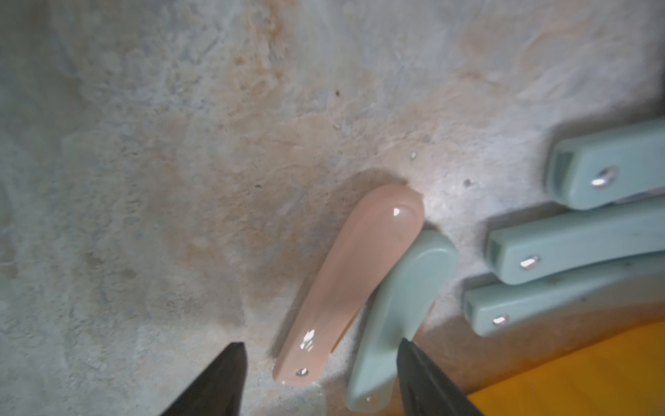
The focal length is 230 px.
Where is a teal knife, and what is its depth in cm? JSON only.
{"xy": [421, 273], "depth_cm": 8.2}
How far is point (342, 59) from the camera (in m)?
0.062
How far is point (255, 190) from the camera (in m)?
0.076
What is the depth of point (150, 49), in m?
0.060
